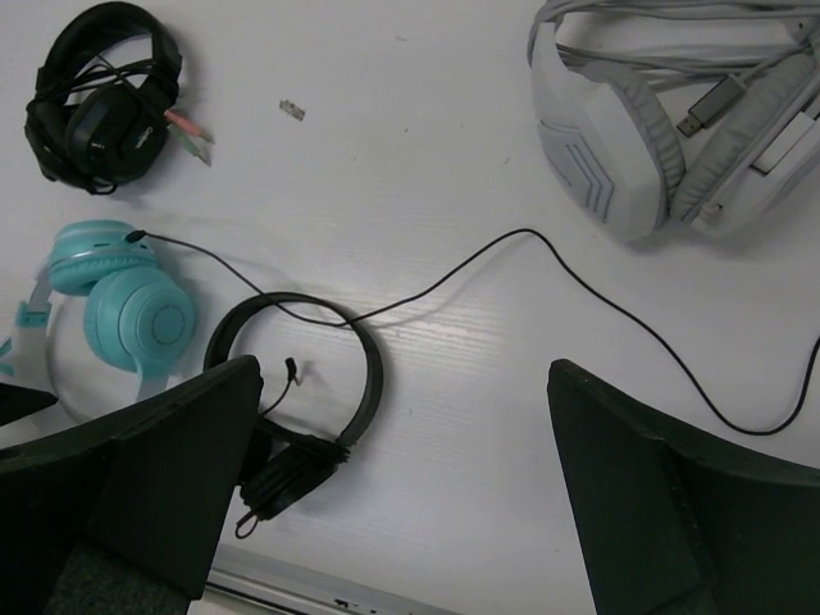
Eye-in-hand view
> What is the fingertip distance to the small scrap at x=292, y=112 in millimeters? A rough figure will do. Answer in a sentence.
The gap from the gripper tips to the small scrap at x=292, y=112 is around 378 millimetres.
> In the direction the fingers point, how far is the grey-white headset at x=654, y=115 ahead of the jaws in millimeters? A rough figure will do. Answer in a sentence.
The gripper's remaining advance to be level with the grey-white headset at x=654, y=115 is 183 millimetres.
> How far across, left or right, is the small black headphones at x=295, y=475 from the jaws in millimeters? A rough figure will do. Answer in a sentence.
Centering the tool tip on the small black headphones at x=295, y=475 calls for a sideways translation of 82 millimetres left.
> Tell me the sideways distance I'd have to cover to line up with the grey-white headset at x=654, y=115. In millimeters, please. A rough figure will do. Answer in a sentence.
The lateral move that lines the hand up with the grey-white headset at x=654, y=115 is 136 millimetres right.
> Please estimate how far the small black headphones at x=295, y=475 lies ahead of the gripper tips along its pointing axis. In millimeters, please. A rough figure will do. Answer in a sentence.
Moving straight along its axis, the tool tip reaches the level of the small black headphones at x=295, y=475 after 51 millimetres.
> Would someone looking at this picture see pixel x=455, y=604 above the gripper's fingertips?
No.
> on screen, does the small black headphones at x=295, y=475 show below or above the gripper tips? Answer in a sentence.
In the image, the small black headphones at x=295, y=475 is below the gripper tips.
